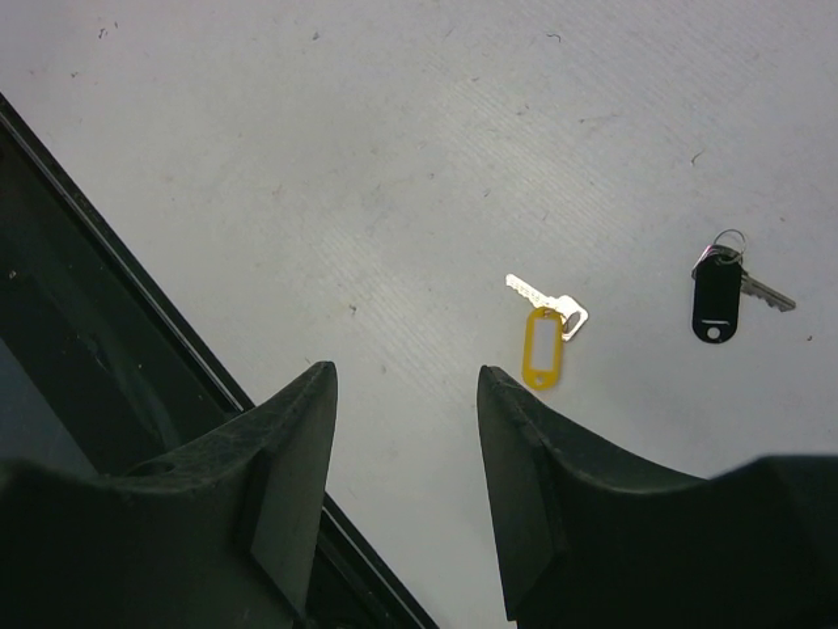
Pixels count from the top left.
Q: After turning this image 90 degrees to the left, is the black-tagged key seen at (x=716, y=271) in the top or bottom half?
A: top
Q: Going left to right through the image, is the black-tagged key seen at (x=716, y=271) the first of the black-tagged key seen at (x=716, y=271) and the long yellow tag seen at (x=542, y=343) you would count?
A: no
